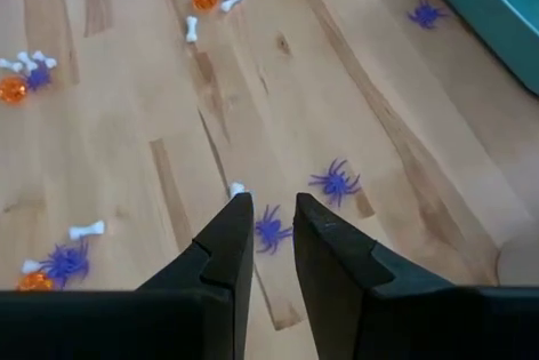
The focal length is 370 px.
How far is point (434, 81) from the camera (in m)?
0.274
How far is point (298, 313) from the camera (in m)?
0.225
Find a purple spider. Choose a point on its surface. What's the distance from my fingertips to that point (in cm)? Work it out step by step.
Where the fingertips would meet: pixel (278, 216), depth ≈ 10.9 cm
Purple spider: pixel (272, 230), depth ≈ 24.6 cm
Ahead = object depth - fingertip depth = 24.6 - 10.9 = 13.7 cm
Right of the fingertips ≈ 0.9 cm
Down from the fingertips ≈ 3.3 cm
Distance = sqrt(ahead^2 + right^2 + down^2) = sqrt(13.7^2 + 0.9^2 + 3.3^2) = 14.1 cm
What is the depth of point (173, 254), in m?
0.249
